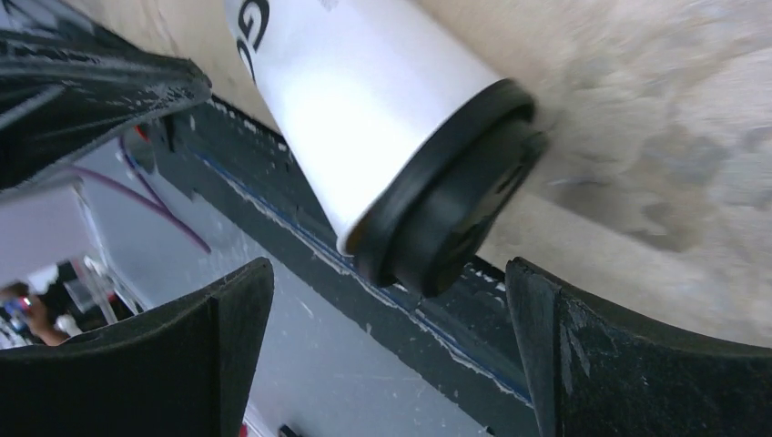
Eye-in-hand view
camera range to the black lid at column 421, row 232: 116 mm.
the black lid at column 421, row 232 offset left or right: Right 10 mm.
